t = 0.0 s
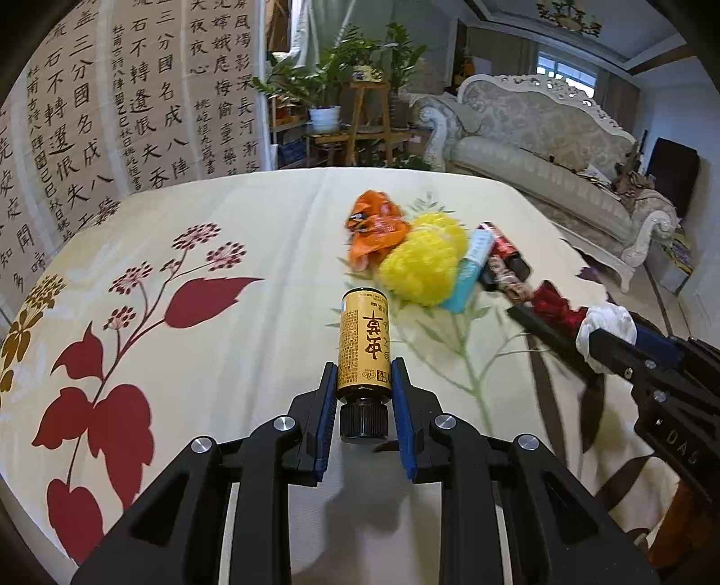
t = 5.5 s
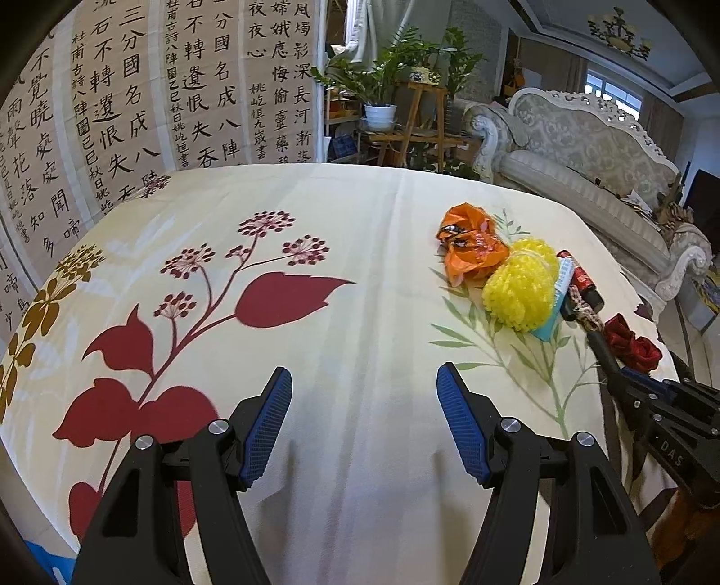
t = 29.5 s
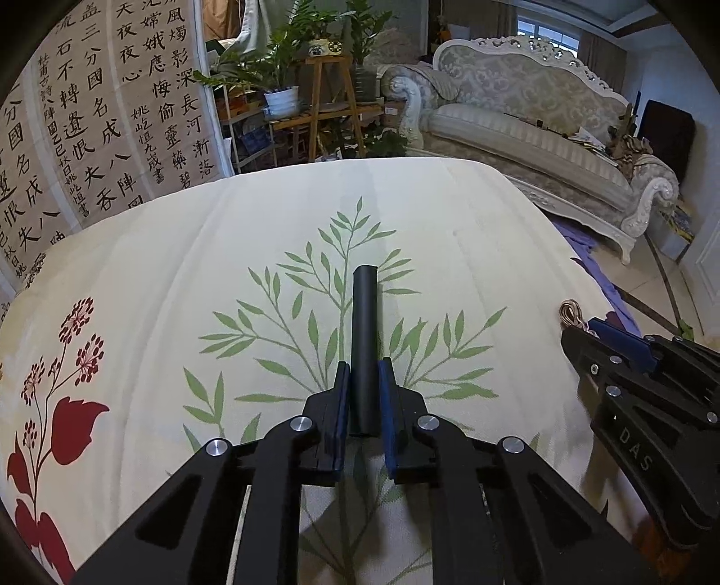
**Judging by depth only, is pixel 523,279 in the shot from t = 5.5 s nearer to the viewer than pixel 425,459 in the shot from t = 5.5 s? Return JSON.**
{"result": false}

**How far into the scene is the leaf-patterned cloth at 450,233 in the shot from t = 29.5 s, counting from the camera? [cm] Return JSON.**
{"result_cm": 19.5}

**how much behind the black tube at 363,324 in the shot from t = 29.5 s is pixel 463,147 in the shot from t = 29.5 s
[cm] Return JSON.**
{"result_cm": 115.5}

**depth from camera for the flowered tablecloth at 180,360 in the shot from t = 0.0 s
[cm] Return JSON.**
{"result_cm": 15.0}

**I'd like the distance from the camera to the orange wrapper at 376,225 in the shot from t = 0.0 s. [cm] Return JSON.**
{"result_cm": 21.2}

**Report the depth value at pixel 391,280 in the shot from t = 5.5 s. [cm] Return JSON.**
{"result_cm": 20.6}

